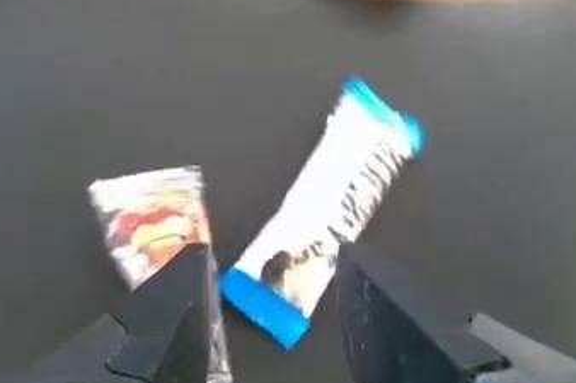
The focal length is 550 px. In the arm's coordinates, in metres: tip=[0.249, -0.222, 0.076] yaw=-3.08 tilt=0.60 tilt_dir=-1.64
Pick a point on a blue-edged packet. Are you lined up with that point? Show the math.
Blue-edged packet: at (276, 281)
Going straight down, the gripper lands at: (239, 279)
Offset right in the picture ≈ 0.012 m
Offset up in the picture ≈ -0.001 m
Picture right, in the arm's axes = (cos(yaw), sin(yaw)) = (cos(-3.08), sin(-3.08)) = (-0.998, -0.062)
Picture up, in the arm's axes = (-sin(yaw), cos(yaw)) = (0.062, -0.998)
Move = offset right * picture right + offset up * picture up = 0.012 * (-0.998, -0.062) + (-0.001) * (0.062, -0.998) = (-0.012, 0.000) m
New position = tip + move = (0.249, -0.222) + (-0.012, 0.000) = (0.237, -0.222) m
Length of the move = sqrt((-0.012)^2 + 0.000^2) = 0.012 m
Lined up (within 0.02 m)? 0.012 < 0.02, so yes
